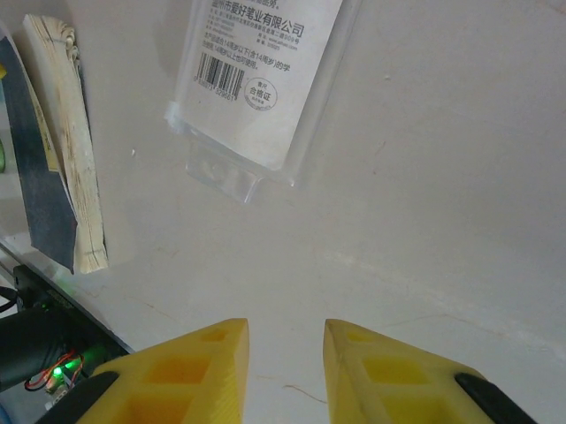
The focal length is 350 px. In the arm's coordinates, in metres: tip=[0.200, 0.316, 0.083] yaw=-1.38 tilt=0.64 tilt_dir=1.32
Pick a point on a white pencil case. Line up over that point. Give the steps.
White pencil case: pixel (265, 79)
Where the gripper would land: (371, 266)
Offset right in the picture ≈ -0.053 m
Offset up in the picture ≈ 0.079 m
Picture right, in the arm's axes = (cos(yaw), sin(yaw)) = (cos(-1.38), sin(-1.38)) = (0.190, -0.982)
Picture up, in the arm's axes = (-sin(yaw), cos(yaw)) = (0.982, 0.190)
Move = offset right * picture right + offset up * picture up = -0.053 * (0.190, -0.982) + 0.079 * (0.982, 0.190) = (0.068, 0.067) m
Goal = tip + move = (0.200, 0.316) + (0.068, 0.067) = (0.268, 0.383) m
Distance to move = sqrt(0.068^2 + 0.067^2) = 0.095 m
Lined up before moving (within 0.02 m)? 0.095 >= 0.02, so no
